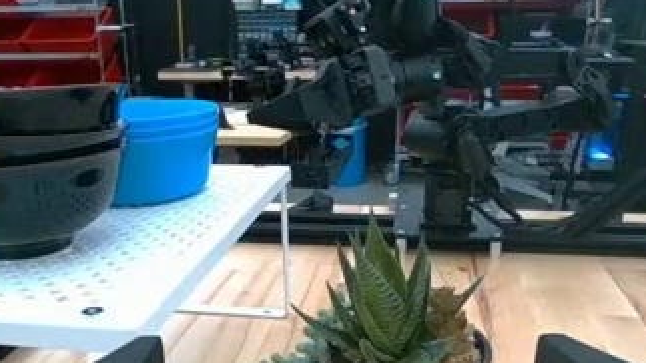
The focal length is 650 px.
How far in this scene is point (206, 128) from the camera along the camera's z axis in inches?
18.33

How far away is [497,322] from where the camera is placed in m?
0.581

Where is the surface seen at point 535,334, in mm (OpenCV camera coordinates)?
(185, 134, 558)

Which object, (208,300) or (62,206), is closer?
(62,206)

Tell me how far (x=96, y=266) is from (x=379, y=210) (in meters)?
0.590

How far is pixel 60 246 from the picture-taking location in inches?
13.46

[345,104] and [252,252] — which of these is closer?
[345,104]

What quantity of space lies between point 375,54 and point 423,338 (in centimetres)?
30.5

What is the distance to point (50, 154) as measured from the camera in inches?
11.69

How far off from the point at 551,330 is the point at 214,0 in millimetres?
4464

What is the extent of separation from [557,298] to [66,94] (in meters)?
0.507

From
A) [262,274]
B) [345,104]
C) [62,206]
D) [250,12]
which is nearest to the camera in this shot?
[62,206]

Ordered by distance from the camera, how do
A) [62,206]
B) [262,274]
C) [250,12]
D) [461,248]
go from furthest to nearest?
[250,12], [461,248], [262,274], [62,206]

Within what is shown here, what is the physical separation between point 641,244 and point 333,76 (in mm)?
424

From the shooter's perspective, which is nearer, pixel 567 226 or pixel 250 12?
pixel 567 226

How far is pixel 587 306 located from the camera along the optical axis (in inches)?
24.25

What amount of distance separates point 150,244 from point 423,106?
442mm

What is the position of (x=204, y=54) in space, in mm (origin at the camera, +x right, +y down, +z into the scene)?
(-859, -897, 4747)

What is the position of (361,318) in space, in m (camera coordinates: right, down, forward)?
(0.022, 0.079, 0.369)

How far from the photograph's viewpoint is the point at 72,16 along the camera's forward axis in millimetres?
4266

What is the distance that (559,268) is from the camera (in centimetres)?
71.3

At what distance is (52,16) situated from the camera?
427.1cm

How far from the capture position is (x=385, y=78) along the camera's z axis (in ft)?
1.983
